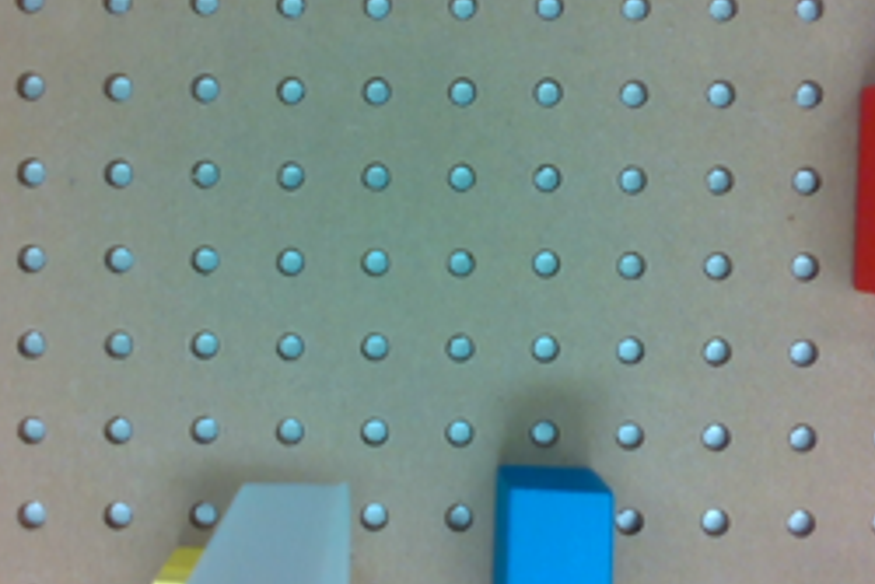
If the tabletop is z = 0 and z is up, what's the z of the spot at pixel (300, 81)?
It's 0.0 centimetres up.

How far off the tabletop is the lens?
It's 31.2 centimetres up.

